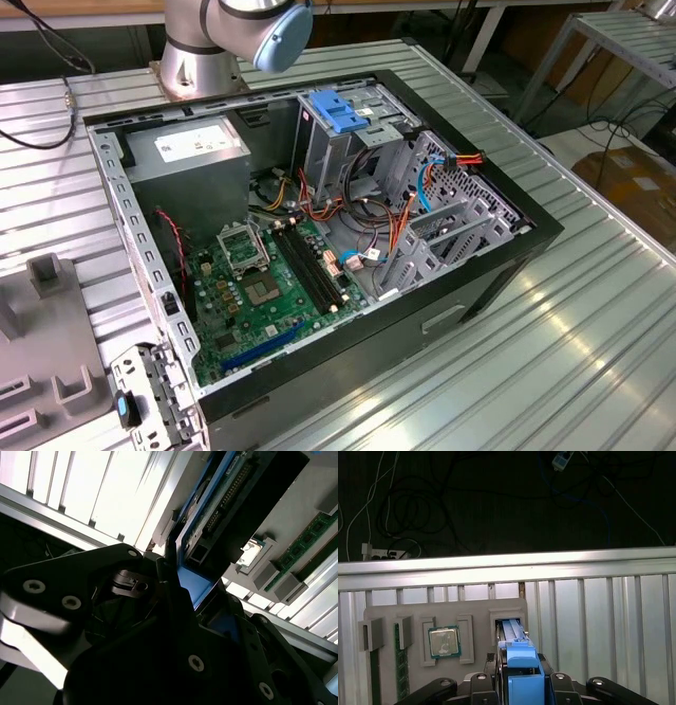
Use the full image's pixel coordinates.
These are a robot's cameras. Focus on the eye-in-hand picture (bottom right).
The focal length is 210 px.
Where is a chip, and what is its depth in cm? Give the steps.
Position in the image: (444, 642)
Edges: (429, 644), (460, 640)
Size in pixels = sqrt((460 - 429)**2 + (644 - 640)**2) = 31 px
Physical size ~ 3.7 cm
Distance from the camera = focal length * physical size / size in pixels = 210 * 3.7 / 31 = 25.1 cm
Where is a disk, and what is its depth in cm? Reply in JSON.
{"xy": [522, 660], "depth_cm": 12.3}
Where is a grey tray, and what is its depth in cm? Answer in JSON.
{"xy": [481, 612], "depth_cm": 26.4}
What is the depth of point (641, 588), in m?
0.282
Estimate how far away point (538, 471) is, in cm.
110.3
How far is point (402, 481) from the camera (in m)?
1.086
